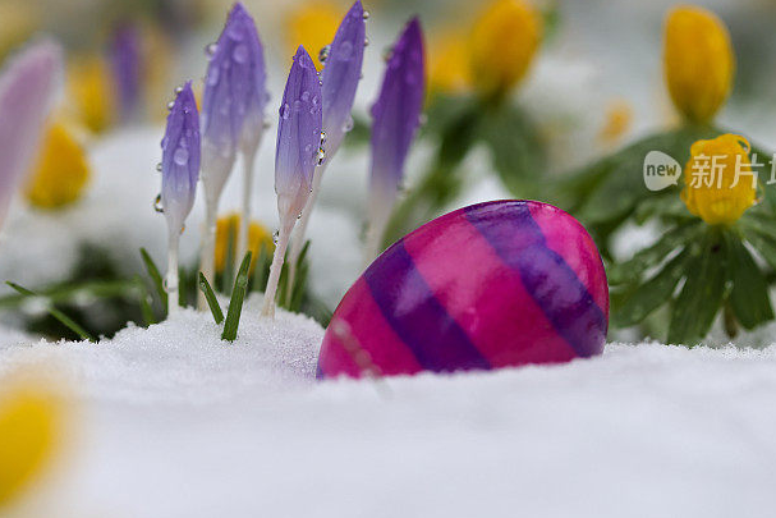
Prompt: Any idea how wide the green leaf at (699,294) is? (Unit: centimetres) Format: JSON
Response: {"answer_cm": 0.9}

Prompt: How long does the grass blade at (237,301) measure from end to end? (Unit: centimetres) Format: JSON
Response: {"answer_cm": 1.7}

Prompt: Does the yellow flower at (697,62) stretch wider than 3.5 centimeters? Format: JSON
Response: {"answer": false}

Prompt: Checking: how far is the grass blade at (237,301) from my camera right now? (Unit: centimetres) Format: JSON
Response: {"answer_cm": 25.3}

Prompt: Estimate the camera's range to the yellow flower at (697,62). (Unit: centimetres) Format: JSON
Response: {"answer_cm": 31.5}

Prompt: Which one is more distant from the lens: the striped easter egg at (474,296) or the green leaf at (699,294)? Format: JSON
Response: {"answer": "green leaf"}

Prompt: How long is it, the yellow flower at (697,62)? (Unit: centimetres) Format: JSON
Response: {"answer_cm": 2.7}

